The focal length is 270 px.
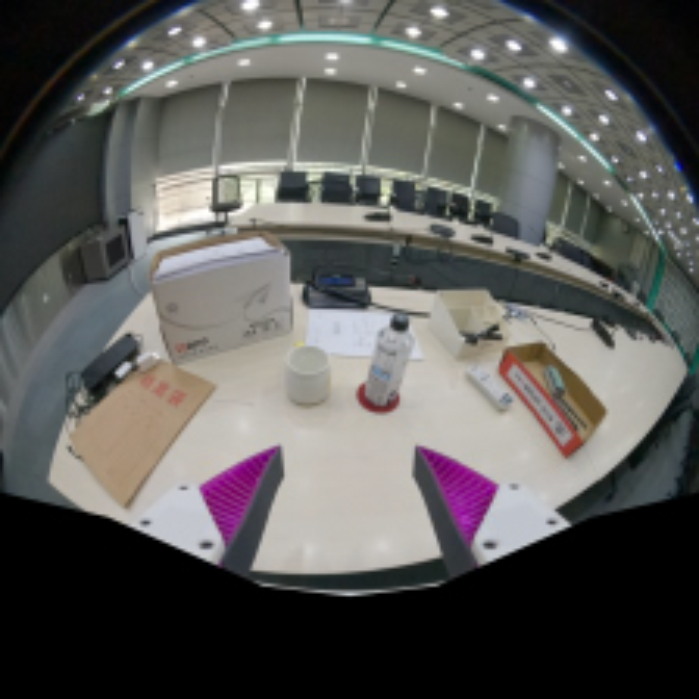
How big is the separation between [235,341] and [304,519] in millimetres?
432

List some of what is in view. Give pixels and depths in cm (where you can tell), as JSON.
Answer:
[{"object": "red box", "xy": [557, 397]}, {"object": "white cup", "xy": [307, 376], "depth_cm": 47.3}, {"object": "laptop", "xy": [338, 294], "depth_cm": 82.1}, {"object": "large white box", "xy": [223, 294], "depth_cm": 52.0}, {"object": "cardboard box", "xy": [472, 310], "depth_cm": 73.2}, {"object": "clear bottle", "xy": [388, 363]}]

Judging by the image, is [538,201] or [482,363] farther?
[538,201]

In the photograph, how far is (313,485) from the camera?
39.3cm

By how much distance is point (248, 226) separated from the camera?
5.293 ft

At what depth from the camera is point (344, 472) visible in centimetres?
41.8

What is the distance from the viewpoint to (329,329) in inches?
28.68

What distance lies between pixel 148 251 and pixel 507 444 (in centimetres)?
498.2

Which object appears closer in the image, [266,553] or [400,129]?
[266,553]

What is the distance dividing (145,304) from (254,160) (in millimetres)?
4465

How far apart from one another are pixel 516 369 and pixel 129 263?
4.45 metres

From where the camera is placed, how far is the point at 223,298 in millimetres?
524

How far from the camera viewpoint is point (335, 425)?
0.49 m

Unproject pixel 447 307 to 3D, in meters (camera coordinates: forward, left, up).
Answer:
(0.767, -0.286, 0.120)

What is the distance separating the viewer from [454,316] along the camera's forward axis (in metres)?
0.73

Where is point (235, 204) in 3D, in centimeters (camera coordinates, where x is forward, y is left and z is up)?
(349.9, 178.0, 221.1)

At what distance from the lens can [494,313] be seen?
2.490 ft

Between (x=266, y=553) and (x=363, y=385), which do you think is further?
(x=363, y=385)
